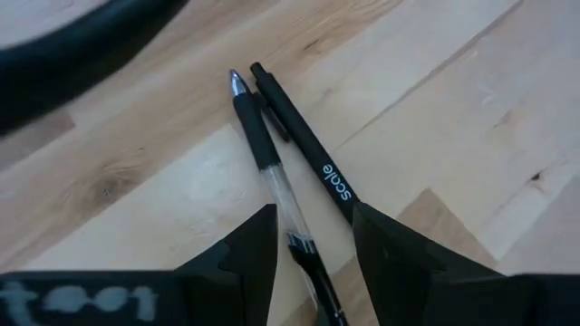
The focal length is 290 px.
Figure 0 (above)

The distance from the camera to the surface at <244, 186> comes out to 14.0 centimetres.
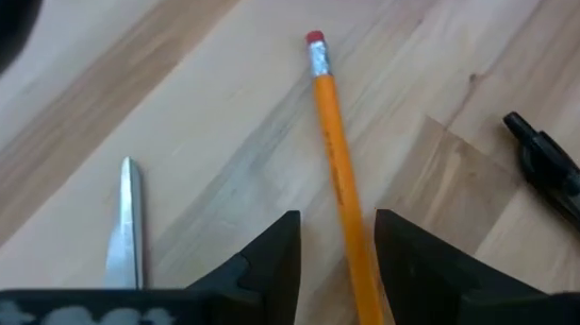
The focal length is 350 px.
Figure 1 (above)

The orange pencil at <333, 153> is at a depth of 11.8 centimetres.
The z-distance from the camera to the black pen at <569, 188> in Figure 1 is 10.5 centimetres.
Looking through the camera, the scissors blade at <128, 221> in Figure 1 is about 11.9 centimetres away.
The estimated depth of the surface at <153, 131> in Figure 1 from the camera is 13.0 centimetres.
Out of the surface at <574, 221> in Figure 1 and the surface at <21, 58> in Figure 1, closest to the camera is the surface at <574, 221> in Figure 1.
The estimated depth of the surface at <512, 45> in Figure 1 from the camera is 12.6 centimetres.
